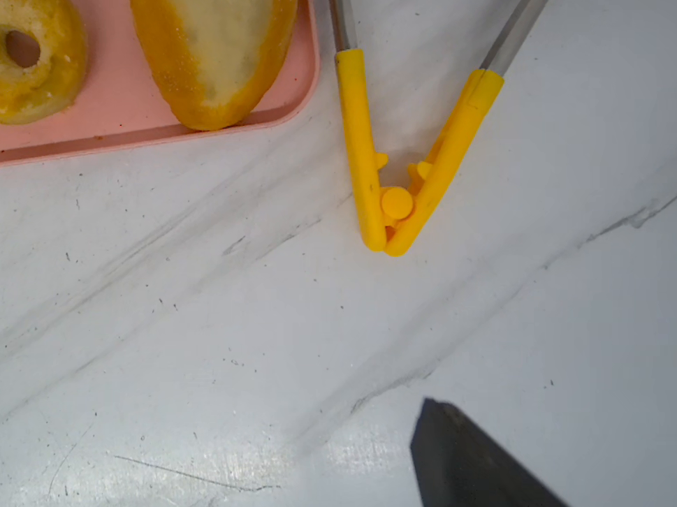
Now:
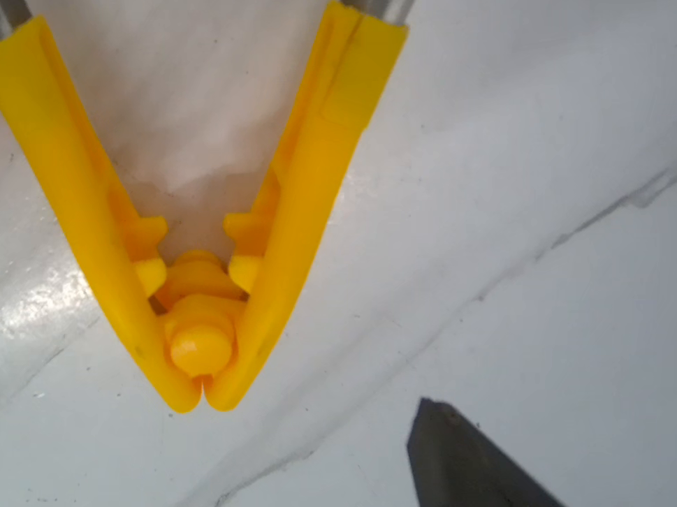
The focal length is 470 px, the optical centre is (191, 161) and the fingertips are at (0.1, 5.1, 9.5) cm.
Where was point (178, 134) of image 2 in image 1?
[391, 126]
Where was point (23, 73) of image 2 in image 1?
[356, 64]
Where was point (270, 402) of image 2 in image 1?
[408, 314]
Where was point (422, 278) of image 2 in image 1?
[509, 242]
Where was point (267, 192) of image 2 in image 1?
[433, 151]
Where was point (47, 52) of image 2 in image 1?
[361, 63]
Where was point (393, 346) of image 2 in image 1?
[491, 290]
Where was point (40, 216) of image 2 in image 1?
[312, 150]
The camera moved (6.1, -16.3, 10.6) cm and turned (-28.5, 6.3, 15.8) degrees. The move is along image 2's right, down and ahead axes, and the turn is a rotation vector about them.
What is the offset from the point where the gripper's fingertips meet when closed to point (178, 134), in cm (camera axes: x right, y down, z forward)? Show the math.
In image 1: (391, 126)
Lens distortion: small
Corrected for the turn = (391, 126) rotated by (28.5, -6.3, -15.8) degrees = (312, -192)
Disparity in y = -192 − 134 = -326 px
Pixels from centre = -192 − 161 = -353 px
Depth = (focal length × move down − pixels from centre × move ahead) / disparity = (470 × (-16.3) − (-353) × 10.6) / (-326) = (-7661 − (-3741.8)) / (-326) = -3919.2 / (-326) = 12.0 cm
Right of the camera = (x − centre x) × depth / focal length = (178 − 191) × 12.0 / 470 = -0.3 cm
Down from the camera = (y − centre y) × depth / focal length = (134 − 161) × 12.0 / 470 = -0.7 cm
Offset = (right, down, depth) − fingertips = (-0.3, -0.7, 12.0) − (0.1, 5.1, 9.5) = (-0.4, -5.8, 2.5) cm
Between the fingers? no
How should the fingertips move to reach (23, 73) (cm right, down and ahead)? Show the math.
In image 1: (356, 64)
Lens distortion: small
Corrected for the turn = (356, 64) rotated by (28.5, -6.3, -15.8) degrees = (261, -275)
Disparity in y = -275 − 73 = -348 px
Pixels from centre = -275 − 161 = -436 px
Depth = (focal length × move down − pixels from centre × move ahead) / disparity = (470 × (-16.3) − (-436) × 10.6) / (-348) = (-7661 − (-4621.6)) / (-348) = -3039.4 / (-348) = 8.7 cm
Right of the camera = (x − centre x) × depth / focal length = (23 − 191) × 8.7 / 470 = -3.1 cm
Down from the camera = (y − centre y) × depth / focal length = (73 − 161) × 8.7 / 470 = -1.6 cm
Offset = (right, down, depth) − fingertips = (-3.1, -1.6, 8.7) − (0.1, 5.1, 9.5) = (-3.2, -6.7, -0.8) cm
Between the fingers? no
